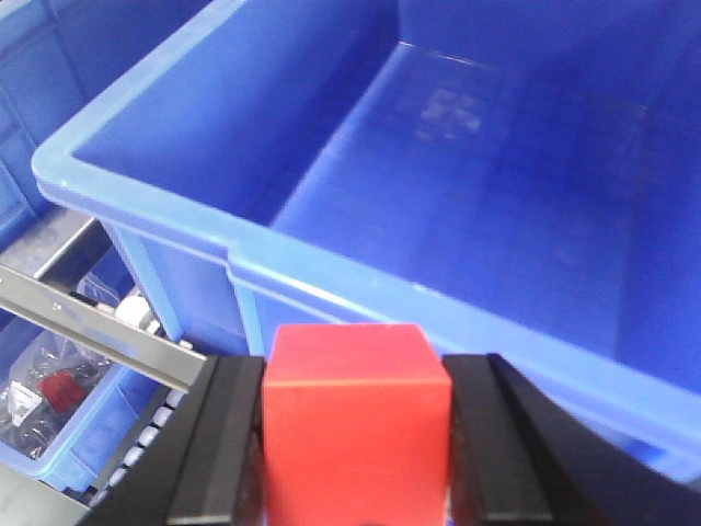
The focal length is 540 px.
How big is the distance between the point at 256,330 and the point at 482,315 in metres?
0.141

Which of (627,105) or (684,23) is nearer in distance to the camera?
(684,23)

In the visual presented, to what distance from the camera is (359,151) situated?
1.739 ft

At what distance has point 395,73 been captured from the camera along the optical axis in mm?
614

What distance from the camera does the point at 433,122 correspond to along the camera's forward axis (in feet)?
1.848

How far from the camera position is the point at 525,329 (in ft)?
0.726

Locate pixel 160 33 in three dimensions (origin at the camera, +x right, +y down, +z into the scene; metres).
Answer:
(-0.171, -0.190, 0.492)

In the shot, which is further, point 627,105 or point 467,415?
point 627,105

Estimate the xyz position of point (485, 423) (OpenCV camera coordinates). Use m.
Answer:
(0.022, 0.029, 0.089)

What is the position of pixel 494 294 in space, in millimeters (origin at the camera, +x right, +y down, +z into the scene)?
(114, 39, 432)

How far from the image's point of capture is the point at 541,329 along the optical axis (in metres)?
0.413

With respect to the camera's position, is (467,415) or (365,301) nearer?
(467,415)

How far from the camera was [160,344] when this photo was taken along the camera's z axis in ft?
1.241

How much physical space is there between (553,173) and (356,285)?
0.356m

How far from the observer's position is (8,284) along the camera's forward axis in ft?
1.367

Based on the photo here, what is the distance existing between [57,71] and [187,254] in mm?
225

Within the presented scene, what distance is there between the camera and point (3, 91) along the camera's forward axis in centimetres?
36.8

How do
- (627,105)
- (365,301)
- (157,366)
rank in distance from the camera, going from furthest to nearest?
1. (627,105)
2. (157,366)
3. (365,301)

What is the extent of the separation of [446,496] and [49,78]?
416mm

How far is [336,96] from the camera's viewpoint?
573 mm

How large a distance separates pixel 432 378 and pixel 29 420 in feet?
2.909

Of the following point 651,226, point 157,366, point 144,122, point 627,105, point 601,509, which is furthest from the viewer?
point 627,105

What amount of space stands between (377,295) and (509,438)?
14.4cm
